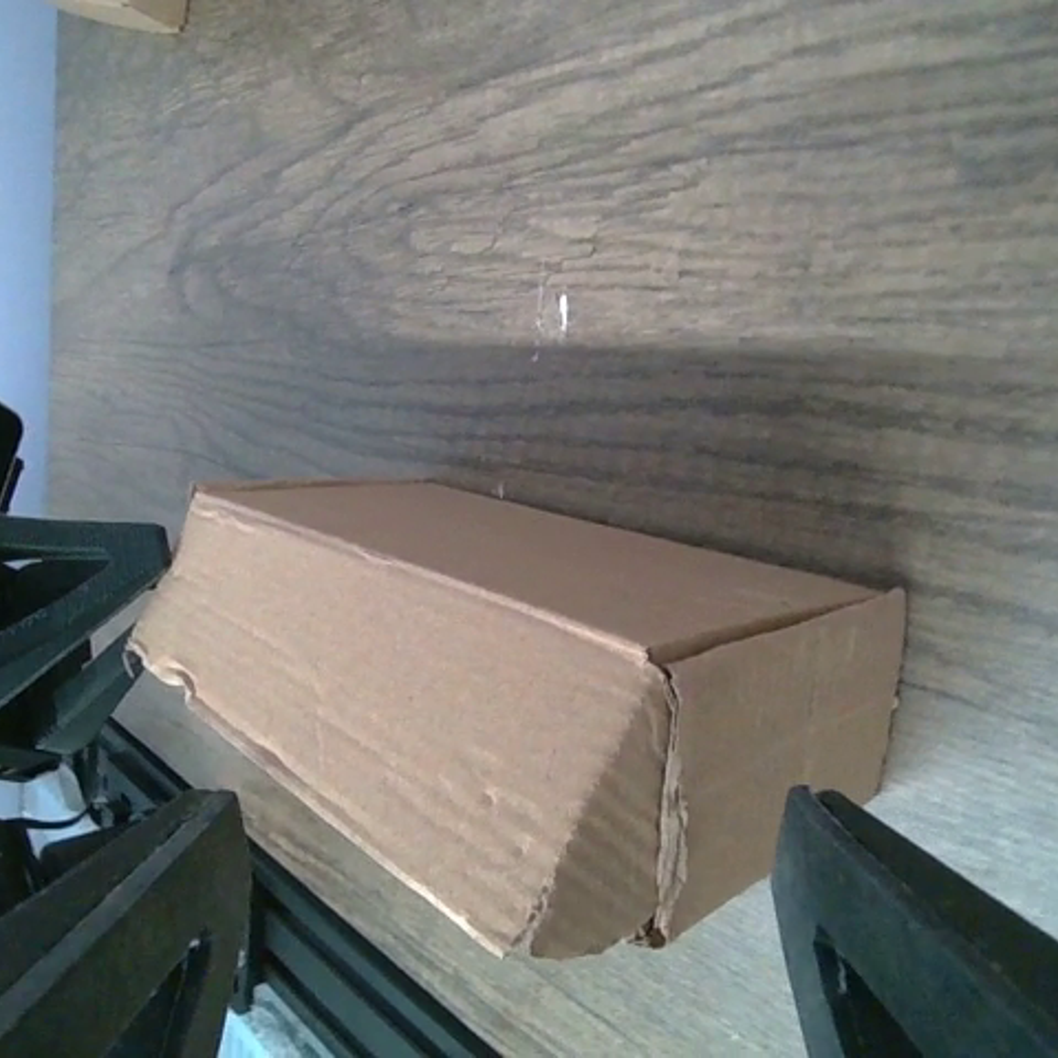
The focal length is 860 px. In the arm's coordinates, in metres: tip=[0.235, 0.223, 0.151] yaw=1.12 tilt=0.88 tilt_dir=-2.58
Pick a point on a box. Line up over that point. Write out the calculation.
Box: at (554, 715)
Going straight down, the gripper lands at: (963, 676)
Error right in the picture ≈ -0.030 m
Error up in the picture ≈ 0.003 m
Picture right, in the arm's axes = (cos(yaw), sin(yaw)) = (cos(1.12), sin(1.12)) = (0.436, 0.900)
Picture up, in the arm's axes = (-sin(yaw), cos(yaw)) = (-0.900, 0.436)
Move = error right × picture right + error up × picture up = -0.030 × (0.436, 0.900) + 0.003 × (-0.900, 0.436) = (-0.016, -0.026) m
New position = tip + move = (0.235, 0.223) + (-0.016, -0.026) = (0.219, 0.197) m
Length of the move = √((-0.016)² + (-0.026)²) = 0.031 m
Lined up before the move (within 0.02 m)? 0.031 ≥ 0.02, so no
